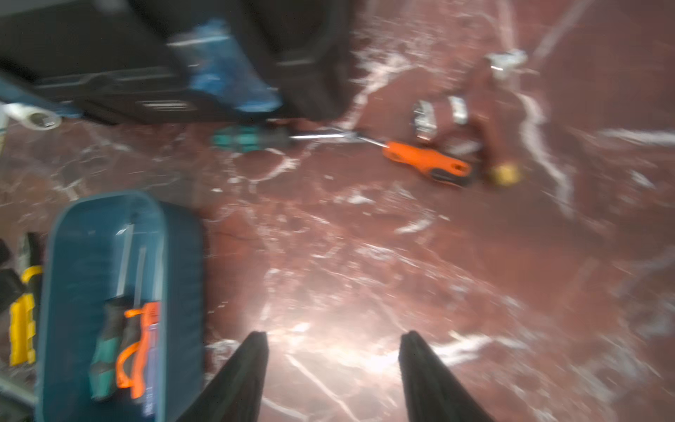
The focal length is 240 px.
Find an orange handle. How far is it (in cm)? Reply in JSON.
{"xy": [151, 308], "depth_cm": 27.9}
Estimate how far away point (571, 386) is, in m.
0.19
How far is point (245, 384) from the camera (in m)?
0.07
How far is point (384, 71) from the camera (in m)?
0.26
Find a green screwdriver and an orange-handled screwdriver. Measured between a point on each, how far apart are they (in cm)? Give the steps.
Green screwdriver: at (102, 370), depth ≈ 27.5 cm
Orange-handled screwdriver: at (444, 169), depth ≈ 21.2 cm
Difference across the image ≈ 42.2 cm
Depth difference = 27.5 − 21.2 = 6.3 cm
Total distance = √(difference across the image² + depth difference²) = √(42.2² + 6.3²) = 42.7 cm
